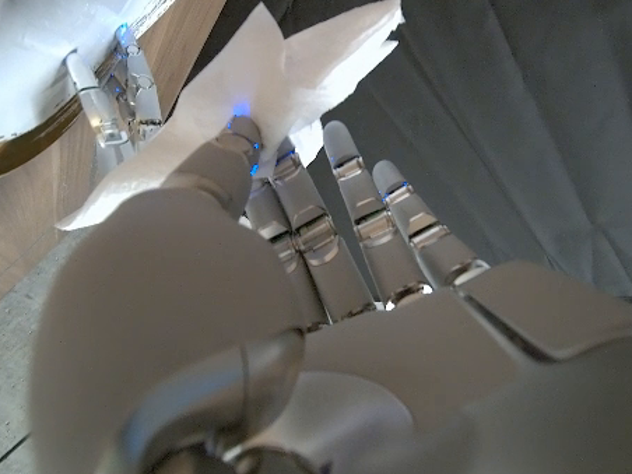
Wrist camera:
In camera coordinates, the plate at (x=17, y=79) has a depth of 9.4 in.
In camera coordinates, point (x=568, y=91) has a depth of 16.6 in.
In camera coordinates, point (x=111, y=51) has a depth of 12.8 in.
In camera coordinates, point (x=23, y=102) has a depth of 10.5 in.
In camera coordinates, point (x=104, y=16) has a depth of 10.8 in.
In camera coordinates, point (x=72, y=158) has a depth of 18.2 in.
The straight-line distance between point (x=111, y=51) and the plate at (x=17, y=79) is 4.3 in.
